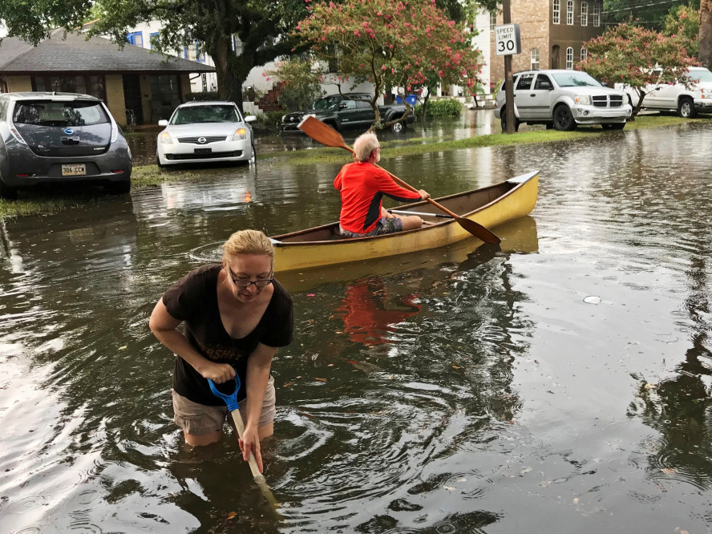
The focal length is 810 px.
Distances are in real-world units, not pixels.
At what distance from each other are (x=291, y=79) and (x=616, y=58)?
1343 centimetres

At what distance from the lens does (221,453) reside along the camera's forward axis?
4.43m

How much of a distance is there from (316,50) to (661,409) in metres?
23.7

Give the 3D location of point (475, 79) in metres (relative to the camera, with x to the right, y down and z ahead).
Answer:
(4.04, -6.31, 26.97)

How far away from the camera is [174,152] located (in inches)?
727

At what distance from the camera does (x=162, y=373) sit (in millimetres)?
5790

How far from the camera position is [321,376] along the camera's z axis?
18.4 feet

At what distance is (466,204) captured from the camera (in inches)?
434

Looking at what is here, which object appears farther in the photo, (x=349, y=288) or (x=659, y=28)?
(x=659, y=28)

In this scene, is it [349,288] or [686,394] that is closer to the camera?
[686,394]

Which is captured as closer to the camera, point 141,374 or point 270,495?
point 270,495

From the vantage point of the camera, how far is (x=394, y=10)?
2180cm

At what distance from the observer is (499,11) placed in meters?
48.0

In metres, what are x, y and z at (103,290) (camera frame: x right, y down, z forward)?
(-2.47, 0.23, 8.03)

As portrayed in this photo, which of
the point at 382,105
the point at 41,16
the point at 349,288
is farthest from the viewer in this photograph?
the point at 382,105

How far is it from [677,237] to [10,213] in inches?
391

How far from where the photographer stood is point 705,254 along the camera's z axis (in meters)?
8.30

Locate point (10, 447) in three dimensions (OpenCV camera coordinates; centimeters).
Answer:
(-196, 102, 469)

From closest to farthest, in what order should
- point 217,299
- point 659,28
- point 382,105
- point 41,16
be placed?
point 217,299
point 41,16
point 382,105
point 659,28

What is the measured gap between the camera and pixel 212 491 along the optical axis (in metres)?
4.10

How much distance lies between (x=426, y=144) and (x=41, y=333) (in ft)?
59.0

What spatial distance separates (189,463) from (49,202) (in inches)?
424

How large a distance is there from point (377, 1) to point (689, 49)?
98.4 feet
